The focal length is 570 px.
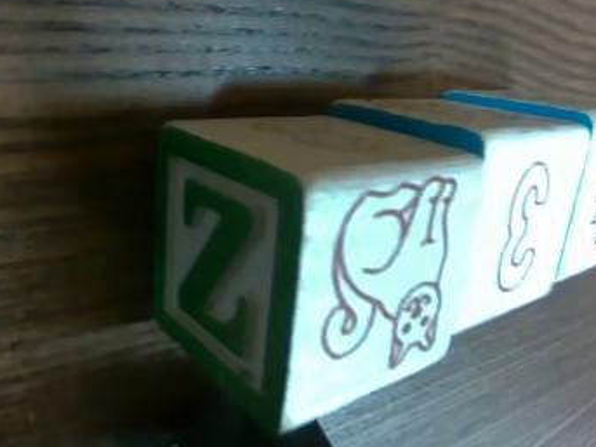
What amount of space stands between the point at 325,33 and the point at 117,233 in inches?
1.75

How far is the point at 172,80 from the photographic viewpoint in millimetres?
74

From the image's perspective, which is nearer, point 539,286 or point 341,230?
point 341,230

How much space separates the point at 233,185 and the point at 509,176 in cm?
3.9

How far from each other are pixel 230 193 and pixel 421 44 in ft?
0.20

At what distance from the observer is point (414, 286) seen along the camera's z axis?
0.07 metres

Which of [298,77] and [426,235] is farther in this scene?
[298,77]

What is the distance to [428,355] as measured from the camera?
74 millimetres

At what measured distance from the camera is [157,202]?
72mm

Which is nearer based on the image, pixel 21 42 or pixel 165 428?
pixel 21 42

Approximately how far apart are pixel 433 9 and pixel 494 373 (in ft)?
0.35

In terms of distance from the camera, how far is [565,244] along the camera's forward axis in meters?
0.10

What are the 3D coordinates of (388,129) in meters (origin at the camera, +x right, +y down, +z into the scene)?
(0.013, -0.013, 0.080)

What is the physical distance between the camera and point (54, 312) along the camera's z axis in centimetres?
7.2

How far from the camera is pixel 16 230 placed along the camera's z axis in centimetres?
6.6

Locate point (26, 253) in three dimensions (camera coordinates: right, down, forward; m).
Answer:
(-0.033, 0.004, 0.067)

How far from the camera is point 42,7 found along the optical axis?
6.0 cm

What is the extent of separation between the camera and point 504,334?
0.16 meters

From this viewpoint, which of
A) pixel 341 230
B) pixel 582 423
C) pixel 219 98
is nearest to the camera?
pixel 341 230

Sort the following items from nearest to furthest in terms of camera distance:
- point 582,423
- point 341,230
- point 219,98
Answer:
point 341,230
point 219,98
point 582,423

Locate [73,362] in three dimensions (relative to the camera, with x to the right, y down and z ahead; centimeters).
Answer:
(-3.1, 1.9, 7.6)

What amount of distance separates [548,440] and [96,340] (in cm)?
19.6

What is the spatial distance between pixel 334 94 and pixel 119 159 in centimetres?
3.8
